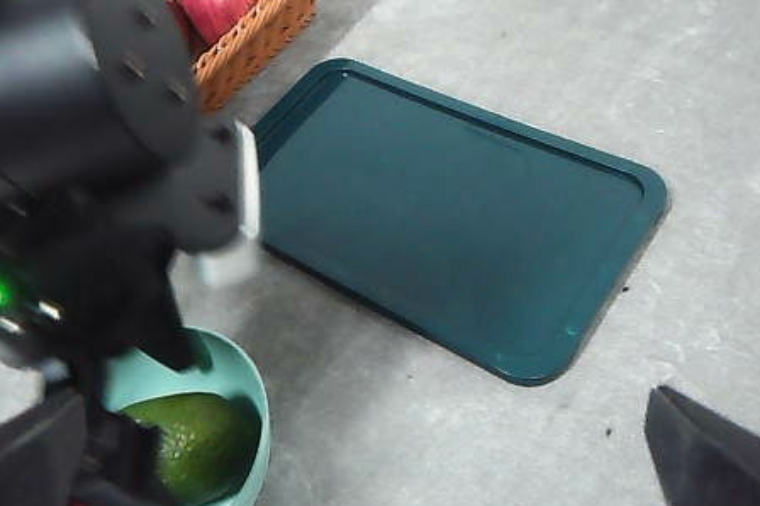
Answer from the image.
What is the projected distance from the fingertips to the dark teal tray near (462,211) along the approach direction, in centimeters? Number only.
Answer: 33.7
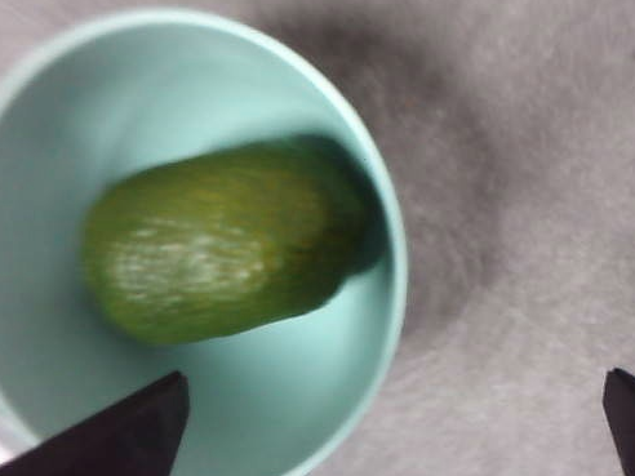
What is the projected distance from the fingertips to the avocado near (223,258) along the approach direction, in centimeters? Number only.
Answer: 2.6
